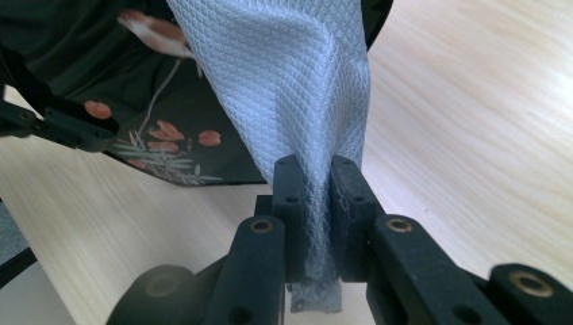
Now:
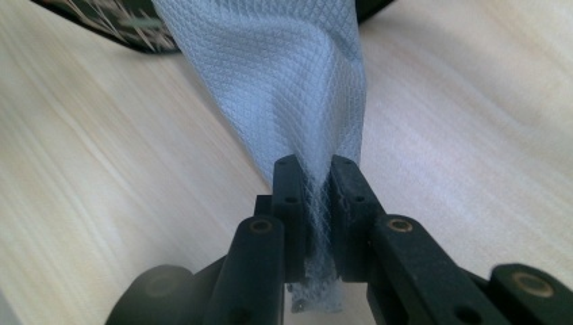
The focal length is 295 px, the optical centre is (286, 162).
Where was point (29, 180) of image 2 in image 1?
[102, 257]
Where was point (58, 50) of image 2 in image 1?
[127, 179]
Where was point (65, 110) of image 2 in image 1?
[129, 215]
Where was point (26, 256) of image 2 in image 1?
[97, 306]
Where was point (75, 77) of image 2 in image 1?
[136, 196]
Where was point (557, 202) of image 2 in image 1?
hidden
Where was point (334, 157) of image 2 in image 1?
on the gripper
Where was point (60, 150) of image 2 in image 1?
[124, 239]
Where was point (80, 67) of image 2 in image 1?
[140, 189]
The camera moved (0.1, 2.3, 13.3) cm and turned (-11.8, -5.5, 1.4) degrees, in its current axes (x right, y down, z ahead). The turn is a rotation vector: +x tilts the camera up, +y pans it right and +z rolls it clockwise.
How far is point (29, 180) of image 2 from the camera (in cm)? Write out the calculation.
Same point in image 1: (102, 257)
Lens distortion: small
With the camera's turn undone = (102, 257) rotated by (11.8, 5.5, -1.4) degrees = (147, 194)
Disparity in x = 147 - 29 = 118 px
Pixels from centre = 147 - 286 = -139 px
Depth = (focal length × move right - pixels from centre × move ahead) / disparity = (295 × 0.1 - (-139) × 13.3) / 118 = (29.5 - (-1848.7)) / 118 = 1878.2 / 118 = 15.9 cm
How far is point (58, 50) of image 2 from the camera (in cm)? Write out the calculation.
Same point in image 1: (127, 179)
Lens distortion: small
With the camera's turn undone = (127, 179) rotated by (11.8, 5.5, -1.4) degrees = (161, 122)
Disparity in x = 161 - 58 = 103 px
Pixels from centre = 161 - 286 = -125 px
Depth = (focal length × move right - pixels from centre × move ahead) / disparity = (295 × 0.1 - (-125) × 13.3) / 103 = (29.5 - (-1662.5)) / 103 = 1692 / 103 = 16.4 cm
